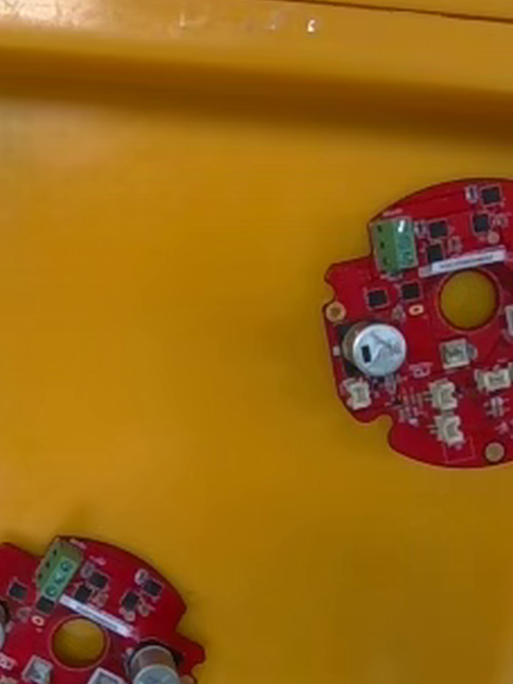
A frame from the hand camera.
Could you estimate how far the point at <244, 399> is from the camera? 11.6 in
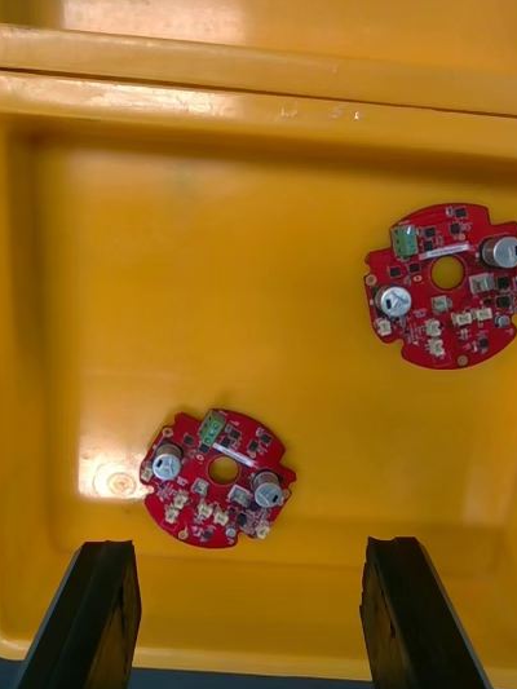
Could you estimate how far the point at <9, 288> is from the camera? 10.0 in
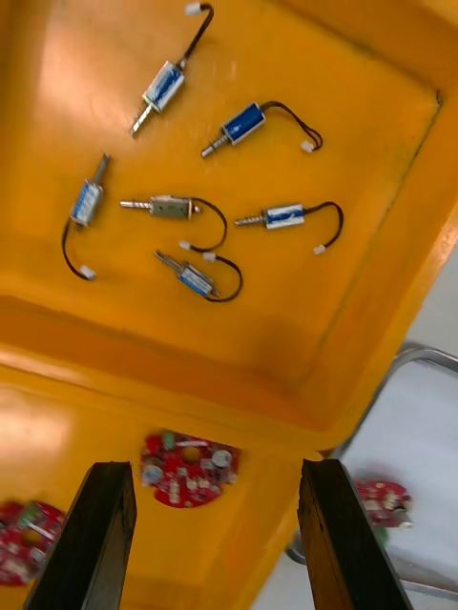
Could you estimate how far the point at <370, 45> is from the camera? 10.4 in
